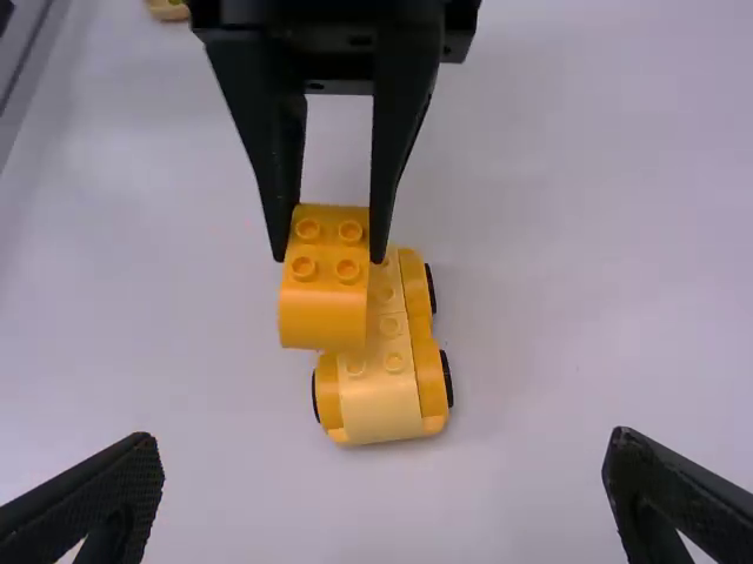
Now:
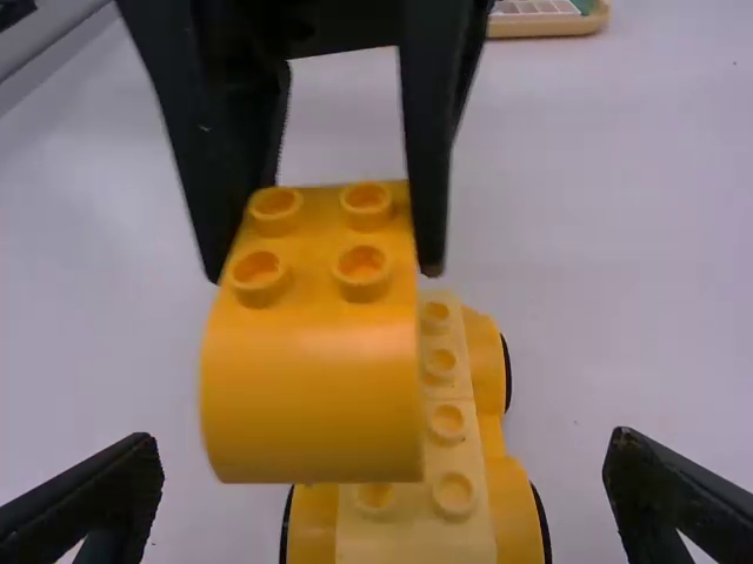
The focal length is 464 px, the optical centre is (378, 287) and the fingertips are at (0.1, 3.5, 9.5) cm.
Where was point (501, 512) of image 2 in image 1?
[421, 368]
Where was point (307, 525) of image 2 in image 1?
[324, 382]
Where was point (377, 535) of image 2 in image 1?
[358, 386]
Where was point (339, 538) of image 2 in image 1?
[340, 389]
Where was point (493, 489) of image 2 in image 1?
[416, 357]
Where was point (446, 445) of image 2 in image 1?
[389, 338]
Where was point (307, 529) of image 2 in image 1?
[324, 384]
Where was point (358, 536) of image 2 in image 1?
[349, 387]
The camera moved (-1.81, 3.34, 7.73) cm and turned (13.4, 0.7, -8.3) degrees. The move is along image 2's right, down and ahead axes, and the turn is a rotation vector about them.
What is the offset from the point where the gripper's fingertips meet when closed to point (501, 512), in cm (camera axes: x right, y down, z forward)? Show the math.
In image 1: (421, 368)
Lens distortion: small
With the camera's turn undone = (421, 368) rotated by (-13.4, -0.7, 8.3) degrees = (397, 492)
Shift in x = 397 - 501 = -104 px
Pixels from centre = 397 - 378 = 19 px
Depth = (focal length * move right - pixels from centre * move ahead) / shift = (464 * (-1.81) - 19 * 7.73) / (-104) = (-839.84 - 146.87) / (-104) = -986.71 / (-104) = 9.5 cm
Right of the camera = (x - centre x) * depth / focal length = (501 - 378) * 9.5 / 464 = 2.5 cm
Down from the camera = (y - centre y) * depth / focal length = (512 - 287) * 9.5 / 464 = 4.6 cm
Offset = (right, down, depth) - fingertips = (2.5, 4.6, 9.5) - (0.1, 3.5, 9.5) = (2.4, 1.1, 0.0) cm
Between the fingers? maybe
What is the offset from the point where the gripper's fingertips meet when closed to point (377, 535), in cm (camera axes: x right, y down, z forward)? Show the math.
In image 1: (358, 386)
Lens distortion: small
With the camera's turn undone = (358, 386) rotated by (-13.4, -0.7, 8.3) degrees = (327, 503)
Shift in x = 327 - 377 = -50 px
Pixels from centre = 327 - 378 = -51 px
Depth = (focal length * move right - pixels from centre * move ahead) / shift = (464 * (-1.81) - (-51) * 7.73) / (-50) = (-839.84 - (-394.23)) / (-50) = -445.61 / (-50) = 8.9 cm
Right of the camera = (x - centre x) * depth / focal length = (377 - 378) * 8.9 / 464 = 0.0 cm
Down from the camera = (y - centre y) * depth / focal length = (535 - 287) * 8.9 / 464 = 4.8 cm
Offset = (right, down, depth) - fingertips = (0.0, 4.8, 8.9) - (0.1, 3.5, 9.5) = (-0.1, 1.3, -0.6) cm
Between the fingers? yes
